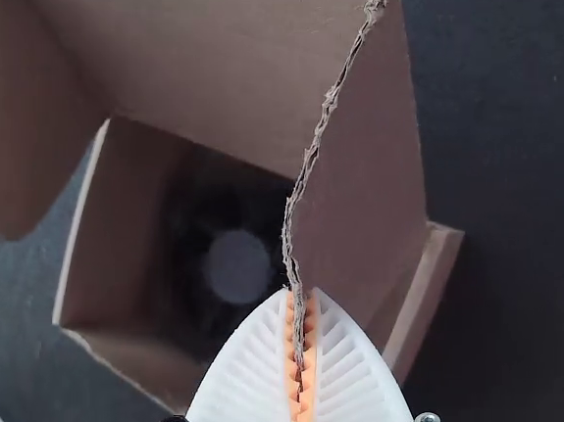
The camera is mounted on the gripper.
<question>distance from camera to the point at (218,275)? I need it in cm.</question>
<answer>30.9 centimetres</answer>
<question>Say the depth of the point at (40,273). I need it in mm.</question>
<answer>406 millimetres</answer>
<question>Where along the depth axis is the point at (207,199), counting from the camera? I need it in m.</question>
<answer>0.314 metres</answer>
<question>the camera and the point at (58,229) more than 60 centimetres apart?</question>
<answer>No</answer>
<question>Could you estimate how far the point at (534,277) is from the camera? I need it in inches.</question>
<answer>10.0 inches</answer>
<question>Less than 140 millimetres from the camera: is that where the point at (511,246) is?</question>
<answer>No</answer>
